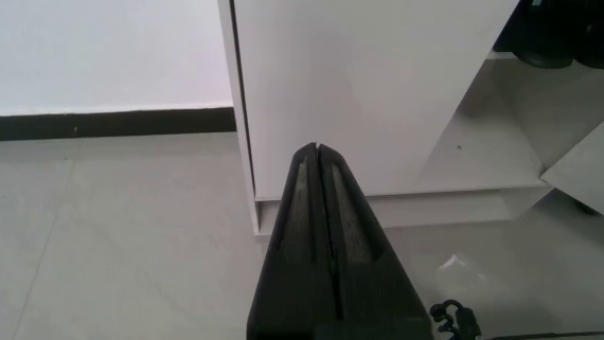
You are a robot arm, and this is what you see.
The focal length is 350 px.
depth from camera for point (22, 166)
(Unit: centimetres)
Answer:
58 centimeters
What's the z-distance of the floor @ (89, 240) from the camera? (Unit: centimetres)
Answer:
52 centimeters
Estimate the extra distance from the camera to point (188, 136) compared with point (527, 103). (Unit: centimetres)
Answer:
13 centimeters
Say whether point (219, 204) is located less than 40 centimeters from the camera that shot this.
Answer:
no
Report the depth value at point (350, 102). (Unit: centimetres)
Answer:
32 centimeters
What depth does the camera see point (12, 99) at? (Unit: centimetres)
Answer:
55 centimeters
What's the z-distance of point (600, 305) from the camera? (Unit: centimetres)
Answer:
52 centimeters
